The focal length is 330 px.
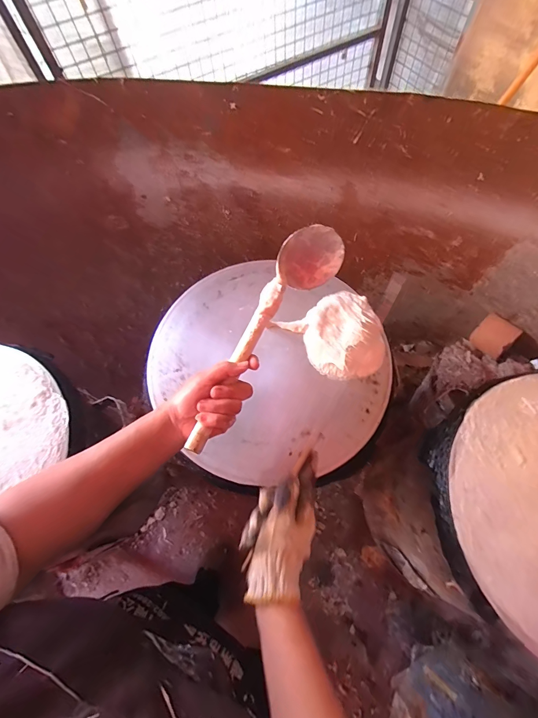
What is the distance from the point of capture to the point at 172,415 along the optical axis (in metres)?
0.388

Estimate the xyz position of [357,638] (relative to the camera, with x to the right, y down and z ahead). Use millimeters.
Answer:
(276, 874, 1039)

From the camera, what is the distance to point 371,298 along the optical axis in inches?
40.75

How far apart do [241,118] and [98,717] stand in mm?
759

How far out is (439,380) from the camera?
0.849 meters

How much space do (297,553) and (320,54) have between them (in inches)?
59.18

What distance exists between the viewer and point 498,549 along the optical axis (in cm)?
40.8

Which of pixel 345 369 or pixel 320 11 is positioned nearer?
pixel 345 369

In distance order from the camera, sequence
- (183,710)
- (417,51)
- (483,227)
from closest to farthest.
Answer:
(183,710)
(483,227)
(417,51)

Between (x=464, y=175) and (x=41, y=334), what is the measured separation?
117.4 centimetres

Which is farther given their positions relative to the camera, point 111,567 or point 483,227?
point 111,567

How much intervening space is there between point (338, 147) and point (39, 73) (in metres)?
0.806

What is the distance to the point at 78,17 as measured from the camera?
2.660ft

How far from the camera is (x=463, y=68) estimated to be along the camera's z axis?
3.354 ft

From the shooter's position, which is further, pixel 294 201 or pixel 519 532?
pixel 294 201

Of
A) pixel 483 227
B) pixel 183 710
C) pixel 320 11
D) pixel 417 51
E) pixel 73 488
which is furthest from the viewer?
pixel 417 51

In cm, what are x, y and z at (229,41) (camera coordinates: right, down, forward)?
(-11.7, -93.9, 98.5)

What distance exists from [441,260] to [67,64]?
1.075 m

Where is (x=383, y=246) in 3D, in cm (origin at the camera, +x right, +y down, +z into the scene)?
(28.3, -27.9, 82.4)

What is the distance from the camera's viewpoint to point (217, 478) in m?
0.476

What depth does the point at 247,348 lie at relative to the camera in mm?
428

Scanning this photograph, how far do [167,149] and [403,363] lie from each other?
1.052m

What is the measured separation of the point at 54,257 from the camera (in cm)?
90.4
